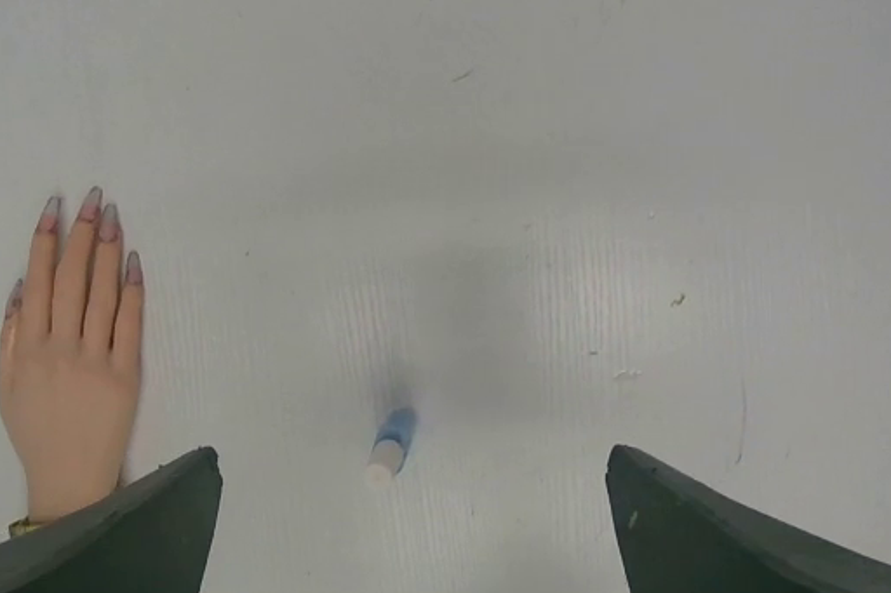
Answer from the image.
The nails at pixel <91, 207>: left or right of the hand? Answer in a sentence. From the hand's current position, the nails at pixel <91, 207> is to the left.
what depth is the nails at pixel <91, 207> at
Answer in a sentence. From the lens, the nails at pixel <91, 207> is about 0.401 metres away.
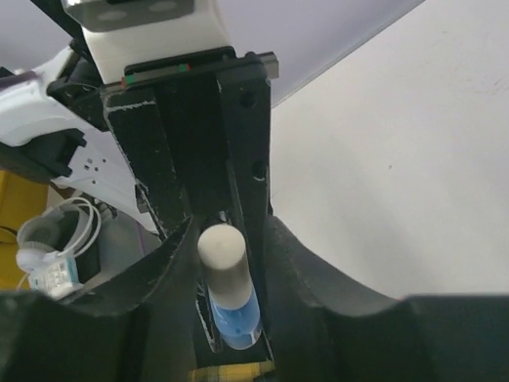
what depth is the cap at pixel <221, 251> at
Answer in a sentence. From the lens, the cap at pixel <221, 251> is about 0.120 metres away.
